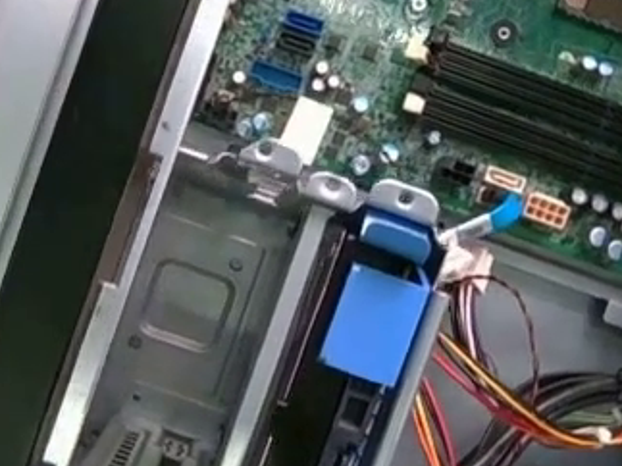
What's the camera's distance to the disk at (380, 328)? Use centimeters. approx. 18.9 cm
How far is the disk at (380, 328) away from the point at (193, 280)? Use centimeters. approx. 16.6 cm
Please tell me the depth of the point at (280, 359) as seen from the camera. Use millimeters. approx. 192 mm
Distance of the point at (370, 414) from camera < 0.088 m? no
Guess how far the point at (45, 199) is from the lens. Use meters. approx. 0.166 m
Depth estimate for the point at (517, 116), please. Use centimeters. approx. 33.2 cm
